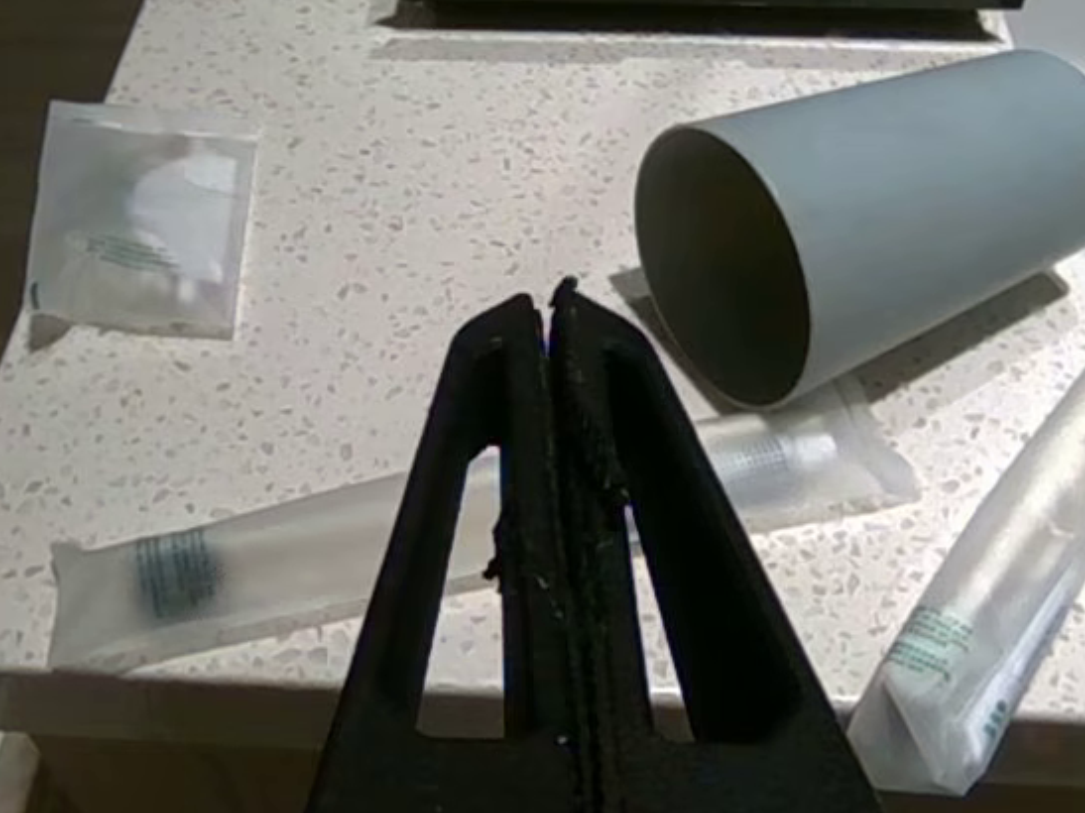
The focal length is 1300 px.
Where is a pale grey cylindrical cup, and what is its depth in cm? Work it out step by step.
Location: (847, 207)
Edge pixels: (854, 88), (912, 335)
Size in the image = sqrt((912 - 854)**2 + (335 - 88)**2) = 254 px
Real size ~ 6.3 cm
Distance = focal length * real size / size in the image = 1300 * 6.3 / 254 = 32.2 cm
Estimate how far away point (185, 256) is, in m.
0.379
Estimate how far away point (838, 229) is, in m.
0.300
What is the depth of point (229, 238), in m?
0.395
